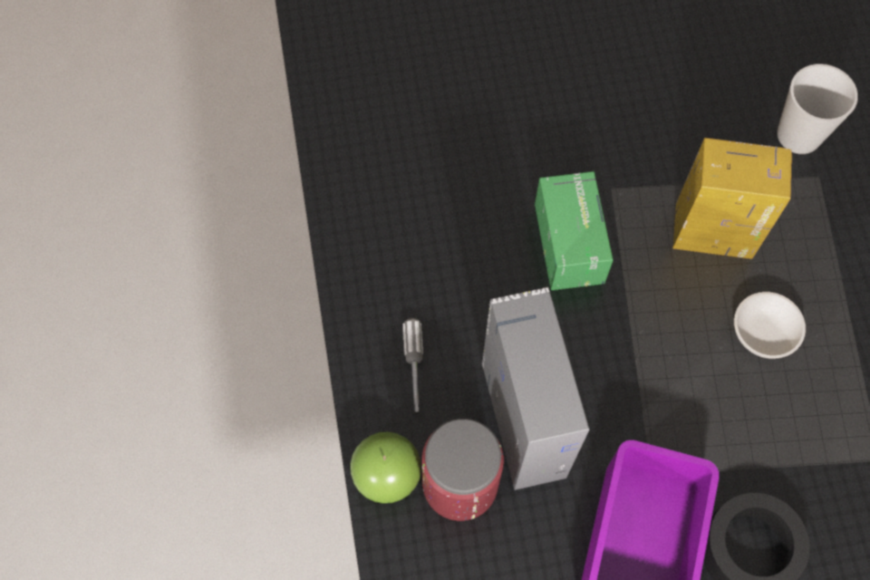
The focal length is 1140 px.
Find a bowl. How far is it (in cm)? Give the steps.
Position in the image: (769, 325)
Opposite edges: (744, 300), (794, 350)
Apparent size = sqrt((794 - 744)^2 + (350 - 300)^2) = 71 px
Actual size ≈ 8.4 cm
Depth = focal length * actual size / apparent size = 1140 * 8.4 / 71 = 134.9 cm
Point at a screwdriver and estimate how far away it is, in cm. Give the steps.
Position in the image: (413, 352)
Opposite edges: (411, 318), (416, 412)
Apparent size = sqrt((416 - 411)^2 + (412 - 318)^2) = 94 px
Actual size ≈ 11.5 cm
Depth = focal length * actual size / apparent size = 1140 * 11.5 / 94 = 139.5 cm
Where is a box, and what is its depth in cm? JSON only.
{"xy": [732, 198], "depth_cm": 130.4}
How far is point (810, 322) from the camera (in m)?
1.408
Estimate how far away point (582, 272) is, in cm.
138.2
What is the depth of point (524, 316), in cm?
118.4
